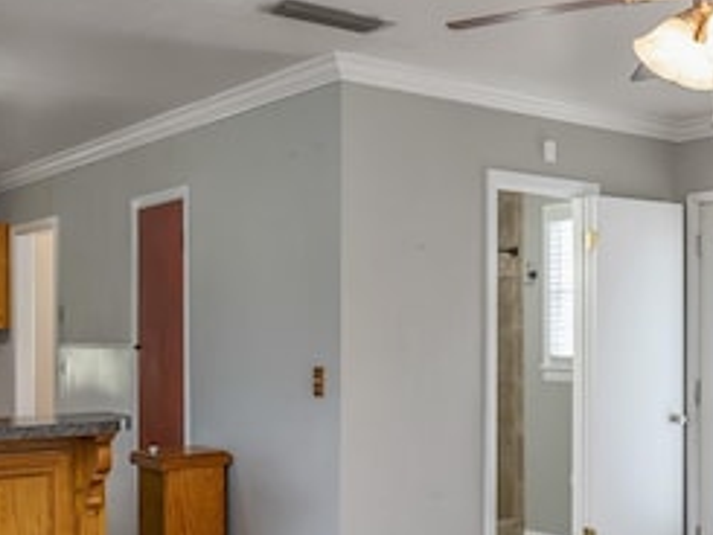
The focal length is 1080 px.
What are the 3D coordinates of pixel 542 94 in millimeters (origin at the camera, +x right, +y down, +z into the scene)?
(878, -805, 5047)

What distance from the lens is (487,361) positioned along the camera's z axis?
16.1 feet

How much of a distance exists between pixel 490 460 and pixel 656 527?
1159 mm

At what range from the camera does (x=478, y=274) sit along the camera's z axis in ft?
16.1

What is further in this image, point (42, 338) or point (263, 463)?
point (42, 338)

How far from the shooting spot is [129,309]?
244 inches

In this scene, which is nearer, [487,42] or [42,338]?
[487,42]

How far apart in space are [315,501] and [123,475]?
2.05m

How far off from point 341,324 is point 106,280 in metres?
2.41

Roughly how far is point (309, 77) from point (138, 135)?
1.75m

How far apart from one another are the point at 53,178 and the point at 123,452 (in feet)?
6.39

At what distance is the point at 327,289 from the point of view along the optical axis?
4.58 metres

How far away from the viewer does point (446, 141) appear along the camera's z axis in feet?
15.9

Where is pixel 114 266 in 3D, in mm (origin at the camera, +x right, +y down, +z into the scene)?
(-1345, 5, 6375)

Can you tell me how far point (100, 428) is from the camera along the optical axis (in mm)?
3762

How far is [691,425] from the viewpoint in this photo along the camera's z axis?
553cm

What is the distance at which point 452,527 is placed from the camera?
4.76 m

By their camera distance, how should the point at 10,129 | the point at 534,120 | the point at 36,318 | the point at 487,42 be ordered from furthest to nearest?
the point at 36,318, the point at 10,129, the point at 534,120, the point at 487,42

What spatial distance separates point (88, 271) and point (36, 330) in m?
1.64

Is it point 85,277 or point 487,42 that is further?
point 85,277

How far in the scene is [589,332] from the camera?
17.0 ft

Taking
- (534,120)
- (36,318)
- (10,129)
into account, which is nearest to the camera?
(534,120)

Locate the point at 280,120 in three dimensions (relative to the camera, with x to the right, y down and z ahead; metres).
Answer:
(-0.32, -0.64, 4.95)
